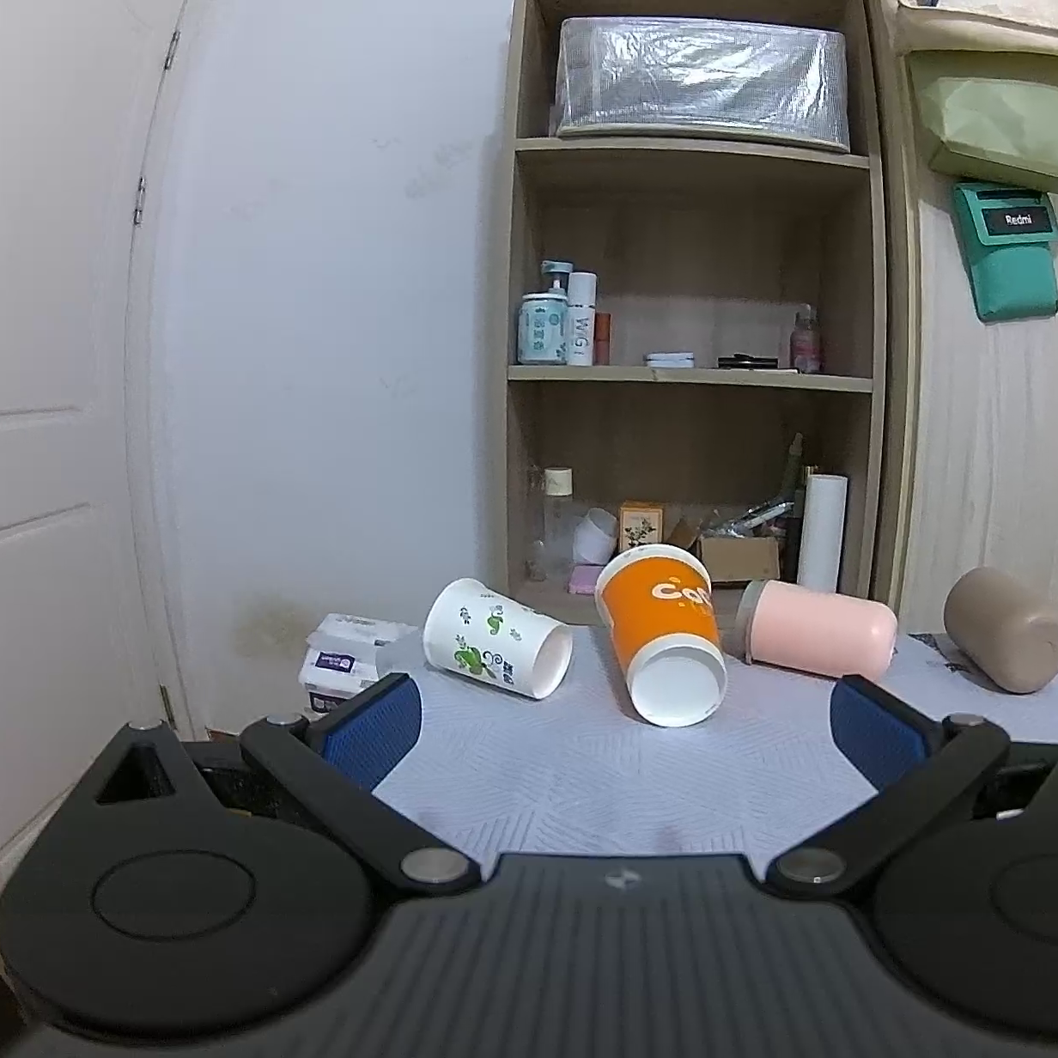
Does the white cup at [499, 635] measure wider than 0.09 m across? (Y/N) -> N.
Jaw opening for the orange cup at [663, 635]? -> 0.073 m.
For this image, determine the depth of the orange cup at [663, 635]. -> 0.395 m.
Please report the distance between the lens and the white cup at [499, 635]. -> 0.415 m.
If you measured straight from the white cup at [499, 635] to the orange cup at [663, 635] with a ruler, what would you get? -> 0.108 m.
